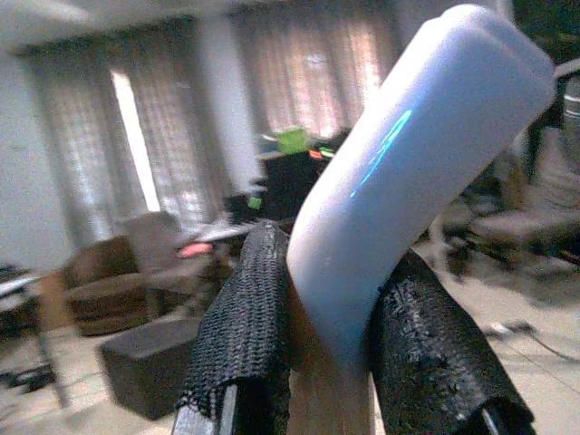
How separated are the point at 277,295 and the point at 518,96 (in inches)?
2.16

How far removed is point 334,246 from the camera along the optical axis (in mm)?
67

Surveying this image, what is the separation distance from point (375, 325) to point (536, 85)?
5.2cm

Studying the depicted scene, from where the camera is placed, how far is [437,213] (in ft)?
0.233

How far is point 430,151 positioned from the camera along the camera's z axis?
0.210ft

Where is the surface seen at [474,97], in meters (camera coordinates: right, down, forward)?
(0.032, -0.020, 0.063)

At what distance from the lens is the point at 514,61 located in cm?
6.3

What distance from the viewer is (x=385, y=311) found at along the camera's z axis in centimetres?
6.5

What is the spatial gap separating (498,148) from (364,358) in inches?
1.88

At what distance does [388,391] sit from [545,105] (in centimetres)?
6.0

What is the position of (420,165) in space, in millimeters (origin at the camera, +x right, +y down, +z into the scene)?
(23, -9, 64)

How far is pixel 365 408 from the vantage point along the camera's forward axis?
80 millimetres

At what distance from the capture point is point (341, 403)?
77mm

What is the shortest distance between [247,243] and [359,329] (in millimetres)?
32

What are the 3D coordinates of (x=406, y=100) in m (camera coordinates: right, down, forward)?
(0.021, -0.020, 0.065)

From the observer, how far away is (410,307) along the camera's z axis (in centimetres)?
6.2

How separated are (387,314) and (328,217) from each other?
20mm

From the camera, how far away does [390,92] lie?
2.68 inches
